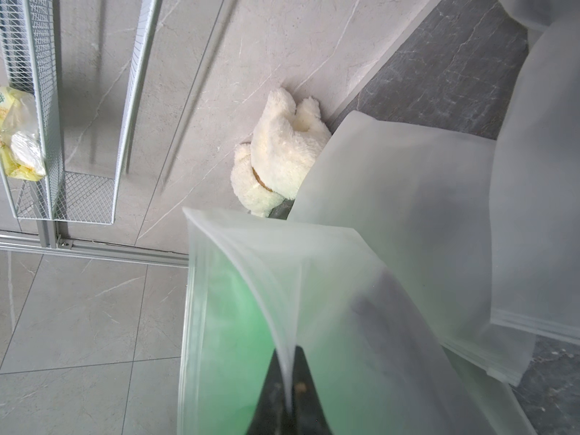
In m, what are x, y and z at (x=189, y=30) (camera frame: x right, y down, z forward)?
(-0.132, -0.228, 0.320)

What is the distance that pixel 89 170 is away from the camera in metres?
0.489

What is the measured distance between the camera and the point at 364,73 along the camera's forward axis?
390mm

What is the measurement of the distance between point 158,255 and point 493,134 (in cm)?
86.2

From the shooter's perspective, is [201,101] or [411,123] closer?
[411,123]

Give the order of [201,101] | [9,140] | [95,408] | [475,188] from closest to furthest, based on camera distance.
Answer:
[475,188], [9,140], [201,101], [95,408]

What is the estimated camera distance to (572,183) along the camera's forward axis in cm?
16.5

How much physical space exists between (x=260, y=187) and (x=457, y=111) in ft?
1.009

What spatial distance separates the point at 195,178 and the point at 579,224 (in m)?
0.562

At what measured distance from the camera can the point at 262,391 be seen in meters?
0.072

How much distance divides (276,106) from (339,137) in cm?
11.9

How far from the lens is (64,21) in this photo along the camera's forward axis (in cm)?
30.2

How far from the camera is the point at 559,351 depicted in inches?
6.92

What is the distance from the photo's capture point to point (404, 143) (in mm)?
251

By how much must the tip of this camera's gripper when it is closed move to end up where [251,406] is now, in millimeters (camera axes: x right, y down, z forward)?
(-21, 38, 28)

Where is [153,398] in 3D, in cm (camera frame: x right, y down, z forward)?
(-36.4, 44.9, 65.1)

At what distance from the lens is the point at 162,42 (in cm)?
32.9

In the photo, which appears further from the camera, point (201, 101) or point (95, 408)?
point (95, 408)

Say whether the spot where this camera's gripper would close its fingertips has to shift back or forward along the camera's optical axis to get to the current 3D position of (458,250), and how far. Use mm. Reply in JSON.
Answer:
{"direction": "forward", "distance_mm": 116}

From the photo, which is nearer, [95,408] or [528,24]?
[528,24]

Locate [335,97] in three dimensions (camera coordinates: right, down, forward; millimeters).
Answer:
(78, -192, 418)

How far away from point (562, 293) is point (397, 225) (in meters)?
0.117

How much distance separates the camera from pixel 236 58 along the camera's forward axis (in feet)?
1.161

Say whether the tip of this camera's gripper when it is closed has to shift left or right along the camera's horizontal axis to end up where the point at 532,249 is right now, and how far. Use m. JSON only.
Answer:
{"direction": "right", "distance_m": 0.173}

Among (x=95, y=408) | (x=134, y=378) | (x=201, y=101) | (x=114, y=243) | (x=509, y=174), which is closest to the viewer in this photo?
(x=509, y=174)

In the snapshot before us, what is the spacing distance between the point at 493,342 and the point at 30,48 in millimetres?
460

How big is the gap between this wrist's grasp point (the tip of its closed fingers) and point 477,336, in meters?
0.194
